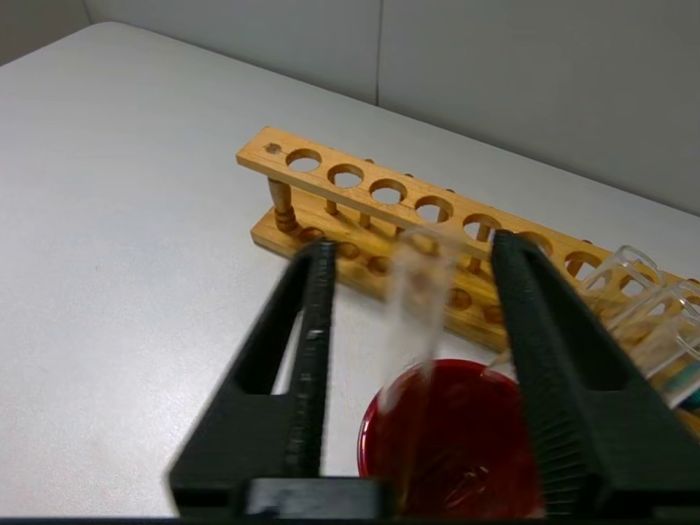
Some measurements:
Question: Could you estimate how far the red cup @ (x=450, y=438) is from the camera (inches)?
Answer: about 8.7 inches

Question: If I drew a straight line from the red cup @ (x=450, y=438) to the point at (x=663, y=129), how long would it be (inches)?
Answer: about 12.5 inches

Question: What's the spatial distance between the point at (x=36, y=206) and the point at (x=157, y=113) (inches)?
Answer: about 5.9 inches

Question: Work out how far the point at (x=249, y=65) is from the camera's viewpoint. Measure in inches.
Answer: about 21.5 inches

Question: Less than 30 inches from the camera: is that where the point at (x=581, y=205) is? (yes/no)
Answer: yes

